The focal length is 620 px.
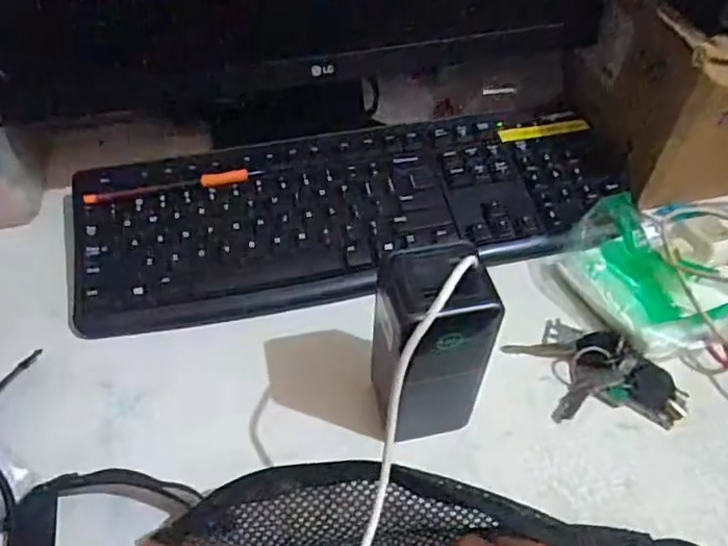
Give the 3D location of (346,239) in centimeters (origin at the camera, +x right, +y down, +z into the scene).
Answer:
(-1.4, -2.6, 46.9)

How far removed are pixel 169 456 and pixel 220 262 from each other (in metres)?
0.146

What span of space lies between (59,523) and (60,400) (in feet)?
0.255

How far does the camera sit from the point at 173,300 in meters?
0.439

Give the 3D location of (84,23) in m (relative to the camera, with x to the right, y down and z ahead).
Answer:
(-0.231, -0.207, 0.500)

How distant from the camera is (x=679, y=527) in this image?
361 millimetres

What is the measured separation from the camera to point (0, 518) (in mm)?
329

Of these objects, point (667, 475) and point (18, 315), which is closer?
point (667, 475)

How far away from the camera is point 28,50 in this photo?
47.7 cm

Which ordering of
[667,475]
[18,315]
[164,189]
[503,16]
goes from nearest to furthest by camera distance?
[667,475] → [18,315] → [164,189] → [503,16]

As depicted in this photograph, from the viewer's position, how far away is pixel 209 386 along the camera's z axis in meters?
0.415

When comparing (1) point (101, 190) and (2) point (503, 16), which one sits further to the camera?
(2) point (503, 16)

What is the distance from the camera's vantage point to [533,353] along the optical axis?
435 millimetres

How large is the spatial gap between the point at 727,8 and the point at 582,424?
0.306 metres

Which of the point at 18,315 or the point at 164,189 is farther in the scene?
the point at 164,189

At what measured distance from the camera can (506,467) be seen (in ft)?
1.252

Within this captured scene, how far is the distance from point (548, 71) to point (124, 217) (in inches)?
15.15

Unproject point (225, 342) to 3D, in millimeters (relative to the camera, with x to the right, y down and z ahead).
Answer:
(-100, 50, 439)

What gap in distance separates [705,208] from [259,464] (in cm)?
41.3

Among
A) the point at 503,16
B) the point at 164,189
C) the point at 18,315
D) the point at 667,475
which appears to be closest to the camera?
the point at 667,475

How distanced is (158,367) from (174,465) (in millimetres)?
80

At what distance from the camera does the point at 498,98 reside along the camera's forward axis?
56.4cm

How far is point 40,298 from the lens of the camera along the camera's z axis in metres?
0.456
